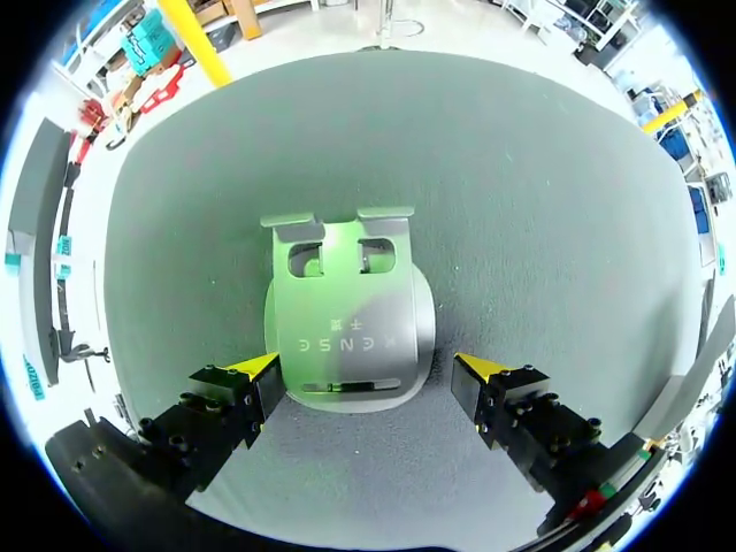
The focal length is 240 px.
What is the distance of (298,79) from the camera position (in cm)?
12.4

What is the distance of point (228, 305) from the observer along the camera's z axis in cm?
11.3

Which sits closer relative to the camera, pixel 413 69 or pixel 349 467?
pixel 349 467

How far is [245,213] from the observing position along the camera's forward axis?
11.6 cm

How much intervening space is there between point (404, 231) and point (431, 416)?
98 millimetres

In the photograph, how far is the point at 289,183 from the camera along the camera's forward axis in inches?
4.65

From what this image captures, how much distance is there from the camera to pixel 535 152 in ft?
0.41

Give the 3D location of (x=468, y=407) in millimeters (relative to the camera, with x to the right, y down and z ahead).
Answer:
(39, 55, 79)

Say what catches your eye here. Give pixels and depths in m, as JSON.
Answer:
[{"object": "metal phone stand", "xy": [347, 328], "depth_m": 0.095}]

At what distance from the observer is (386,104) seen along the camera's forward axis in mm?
124

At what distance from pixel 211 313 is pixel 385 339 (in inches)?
3.77

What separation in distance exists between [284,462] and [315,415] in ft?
0.15

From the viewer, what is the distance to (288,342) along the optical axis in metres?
0.09

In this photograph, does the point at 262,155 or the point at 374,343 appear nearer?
the point at 374,343

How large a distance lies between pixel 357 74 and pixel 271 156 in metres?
0.08

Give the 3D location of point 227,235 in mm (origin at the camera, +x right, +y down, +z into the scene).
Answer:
(-78, -19, 116)

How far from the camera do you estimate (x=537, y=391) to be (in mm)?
57
